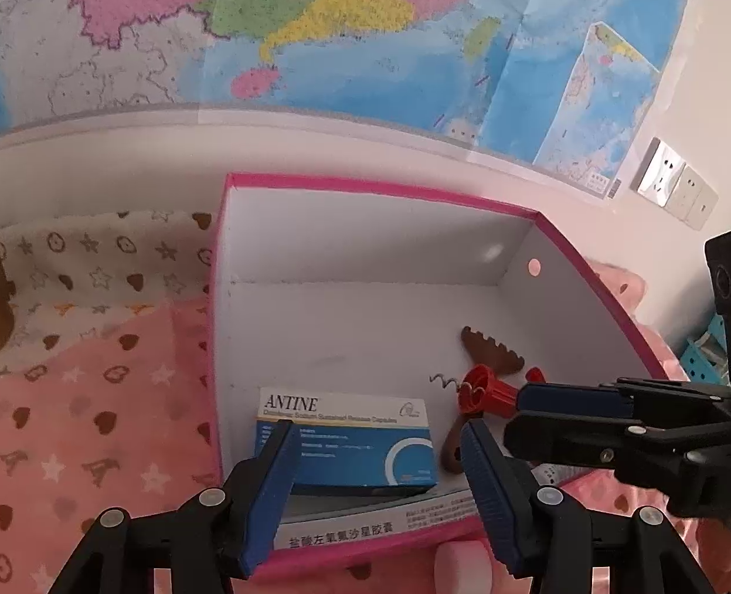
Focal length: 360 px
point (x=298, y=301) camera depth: 30.6 centimetres
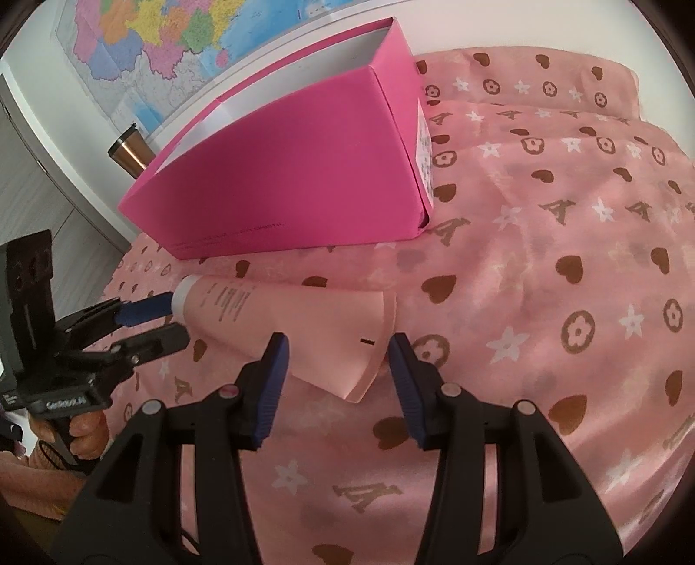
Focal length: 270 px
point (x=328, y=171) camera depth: 12.9 centimetres
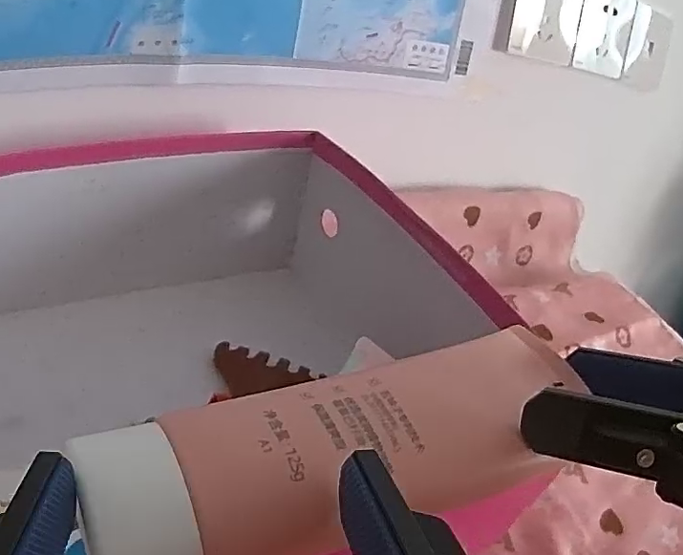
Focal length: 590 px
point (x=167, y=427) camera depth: 12.6 centimetres
